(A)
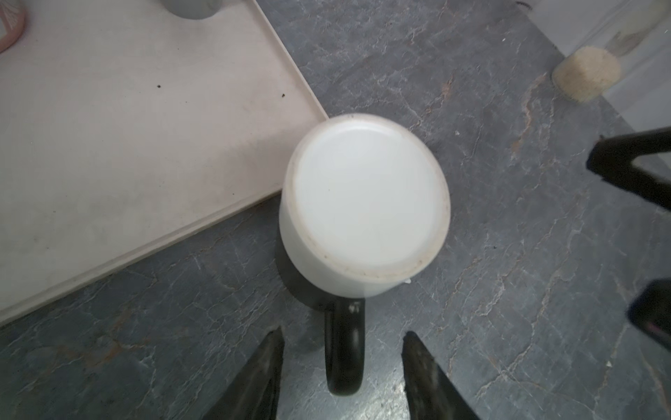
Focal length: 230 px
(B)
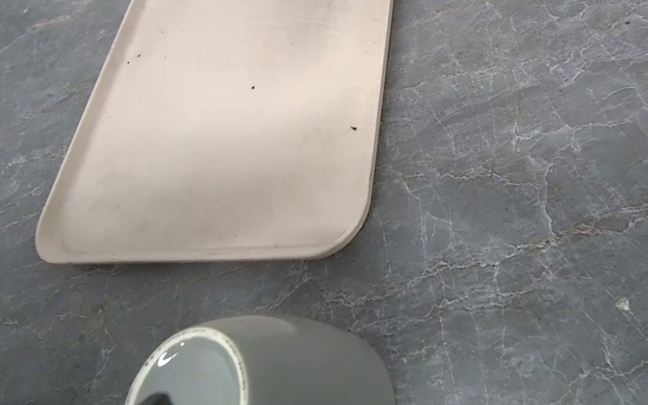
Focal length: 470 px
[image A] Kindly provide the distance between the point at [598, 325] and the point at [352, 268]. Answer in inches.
roughly 10.8 inches
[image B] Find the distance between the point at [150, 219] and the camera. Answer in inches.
Roughly 14.6 inches from the viewpoint.
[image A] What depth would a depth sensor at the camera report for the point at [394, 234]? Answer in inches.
Roughly 3.5 inches.
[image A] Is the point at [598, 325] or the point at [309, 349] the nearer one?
the point at [309, 349]
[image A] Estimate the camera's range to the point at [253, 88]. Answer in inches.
Maybe 8.5 inches.
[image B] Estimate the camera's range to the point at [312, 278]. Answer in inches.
Depth: 11.6 inches.
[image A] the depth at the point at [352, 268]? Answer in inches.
Roughly 3.2 inches from the viewpoint.
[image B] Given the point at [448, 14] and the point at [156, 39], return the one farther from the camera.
The point at [156, 39] is more distant.
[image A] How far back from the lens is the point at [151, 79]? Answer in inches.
Somewhere near 7.8 inches.
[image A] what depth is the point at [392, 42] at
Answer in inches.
I'd estimate 11.2 inches.
